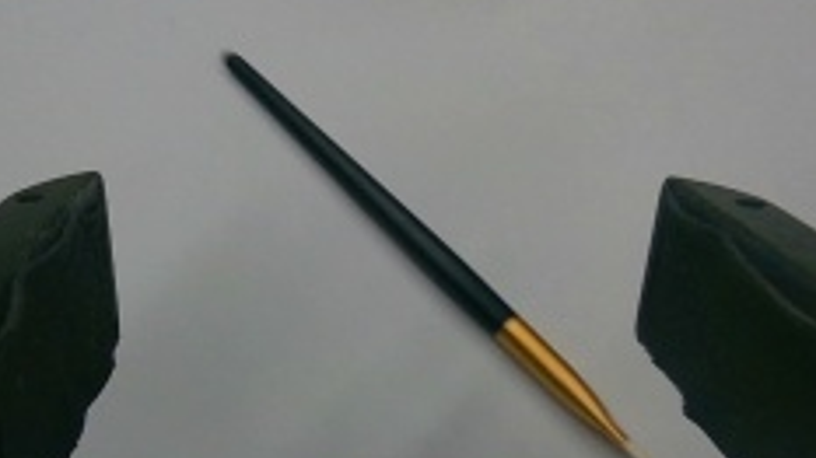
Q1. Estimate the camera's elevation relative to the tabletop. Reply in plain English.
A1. The camera is 0.16 m above the tabletop.

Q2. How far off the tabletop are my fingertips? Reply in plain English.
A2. The fingertips are 0.07 m off the tabletop.

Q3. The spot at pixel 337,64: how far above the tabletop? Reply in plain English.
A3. Relative to the tabletop, the height of the spot at pixel 337,64 is 0.00 m.

